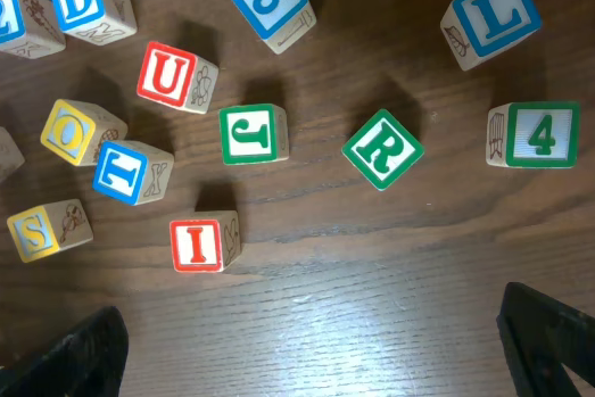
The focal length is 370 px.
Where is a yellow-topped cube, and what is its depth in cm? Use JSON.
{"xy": [82, 125], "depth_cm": 21.1}
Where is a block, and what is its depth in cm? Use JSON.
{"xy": [254, 129], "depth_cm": 19.2}
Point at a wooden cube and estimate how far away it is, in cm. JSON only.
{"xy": [204, 236], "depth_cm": 20.4}
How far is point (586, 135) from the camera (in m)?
0.191
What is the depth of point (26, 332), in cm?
27.2
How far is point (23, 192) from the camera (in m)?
0.259
